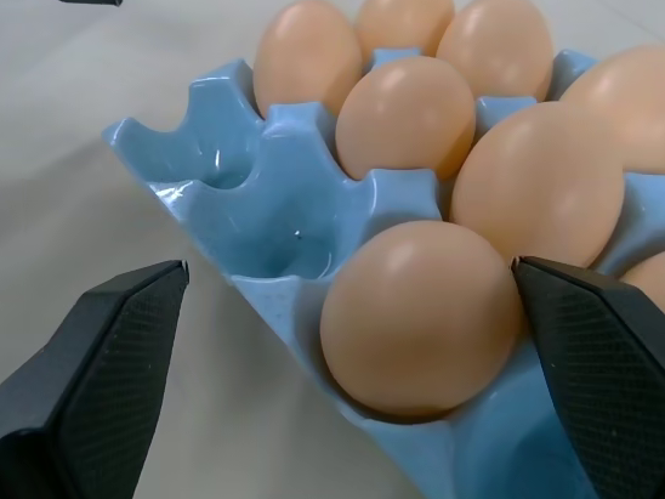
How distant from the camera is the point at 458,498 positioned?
0.091m

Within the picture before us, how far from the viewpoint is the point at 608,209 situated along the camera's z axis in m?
0.109

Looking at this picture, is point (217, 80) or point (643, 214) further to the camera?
point (217, 80)

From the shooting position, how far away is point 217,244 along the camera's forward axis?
13.5 cm

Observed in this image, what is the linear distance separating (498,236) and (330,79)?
83 mm

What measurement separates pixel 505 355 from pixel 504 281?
0.046ft

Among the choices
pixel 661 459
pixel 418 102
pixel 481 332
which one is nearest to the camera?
pixel 661 459

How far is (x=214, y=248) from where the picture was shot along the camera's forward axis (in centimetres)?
13.3

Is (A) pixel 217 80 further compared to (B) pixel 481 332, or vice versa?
(A) pixel 217 80

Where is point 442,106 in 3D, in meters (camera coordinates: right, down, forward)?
(0.029, -0.038, 0.126)

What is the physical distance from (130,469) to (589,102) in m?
0.144

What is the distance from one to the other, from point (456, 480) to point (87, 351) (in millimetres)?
70

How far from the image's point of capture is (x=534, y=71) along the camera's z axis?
0.508 feet

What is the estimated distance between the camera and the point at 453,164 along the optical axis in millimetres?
130

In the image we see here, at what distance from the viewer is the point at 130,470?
72mm

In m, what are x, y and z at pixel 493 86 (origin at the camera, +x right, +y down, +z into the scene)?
(0.052, -0.053, 0.153)

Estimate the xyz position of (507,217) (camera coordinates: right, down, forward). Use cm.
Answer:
(4.0, -0.7, 11.0)

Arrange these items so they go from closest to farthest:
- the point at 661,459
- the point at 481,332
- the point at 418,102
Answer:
the point at 661,459 → the point at 481,332 → the point at 418,102

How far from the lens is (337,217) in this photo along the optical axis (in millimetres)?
142

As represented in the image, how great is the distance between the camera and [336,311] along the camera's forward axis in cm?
9.4

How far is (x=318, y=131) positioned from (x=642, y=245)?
0.292 ft

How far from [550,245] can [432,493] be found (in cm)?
5.9

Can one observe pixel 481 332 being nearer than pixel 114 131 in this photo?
Yes
